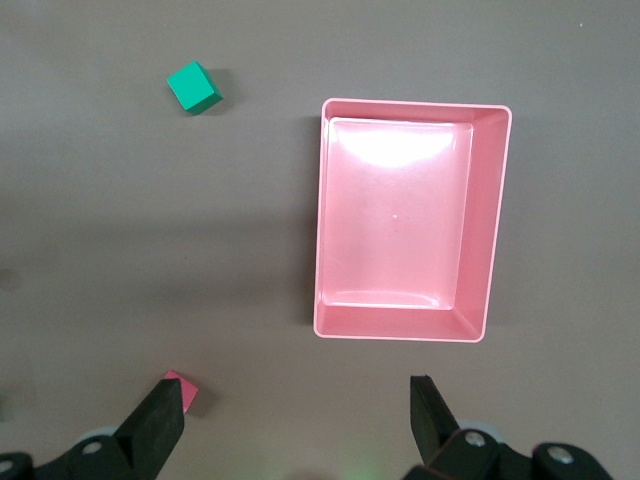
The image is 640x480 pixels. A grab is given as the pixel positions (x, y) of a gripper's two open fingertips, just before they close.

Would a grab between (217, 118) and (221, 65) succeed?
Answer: No

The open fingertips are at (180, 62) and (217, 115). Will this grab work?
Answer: Yes

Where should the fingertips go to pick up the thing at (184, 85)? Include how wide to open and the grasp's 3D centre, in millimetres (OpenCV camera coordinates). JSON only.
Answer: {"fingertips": [[177, 102], [218, 77]], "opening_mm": 70, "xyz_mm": [-178, -218, 552]}

